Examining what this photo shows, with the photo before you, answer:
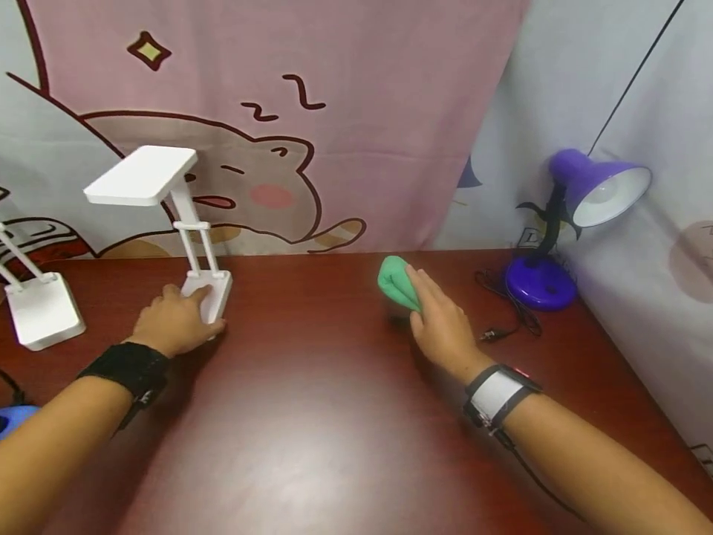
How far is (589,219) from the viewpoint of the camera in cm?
47.5

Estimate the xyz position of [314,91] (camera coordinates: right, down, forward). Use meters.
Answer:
(-0.053, -0.246, 0.442)

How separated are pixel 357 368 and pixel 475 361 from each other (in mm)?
189

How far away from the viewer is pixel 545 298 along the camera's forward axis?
62.1 cm

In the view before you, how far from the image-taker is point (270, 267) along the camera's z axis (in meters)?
0.75

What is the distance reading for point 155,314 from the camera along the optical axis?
1.589 ft

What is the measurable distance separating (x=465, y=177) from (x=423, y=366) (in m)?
0.36

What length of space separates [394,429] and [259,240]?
44.3cm

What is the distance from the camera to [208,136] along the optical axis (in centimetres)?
49.2

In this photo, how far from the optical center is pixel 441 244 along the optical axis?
71.9cm

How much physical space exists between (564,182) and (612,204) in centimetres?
7.5

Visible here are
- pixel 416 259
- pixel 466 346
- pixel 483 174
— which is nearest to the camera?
pixel 466 346

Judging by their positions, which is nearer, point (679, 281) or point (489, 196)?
point (679, 281)

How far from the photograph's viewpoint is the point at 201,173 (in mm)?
548

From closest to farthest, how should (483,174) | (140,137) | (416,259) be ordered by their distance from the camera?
(140,137) → (483,174) → (416,259)

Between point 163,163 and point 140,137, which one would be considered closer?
point 163,163

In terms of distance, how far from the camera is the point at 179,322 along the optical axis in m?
0.48

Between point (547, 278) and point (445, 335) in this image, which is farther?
point (547, 278)

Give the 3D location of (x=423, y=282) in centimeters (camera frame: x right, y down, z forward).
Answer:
(9.2, 2.3, 46.0)

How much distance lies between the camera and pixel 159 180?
396mm

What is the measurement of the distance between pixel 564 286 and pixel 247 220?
615mm

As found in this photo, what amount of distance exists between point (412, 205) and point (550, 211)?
0.25m

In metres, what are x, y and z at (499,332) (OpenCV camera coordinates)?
(0.248, 0.126, 0.577)
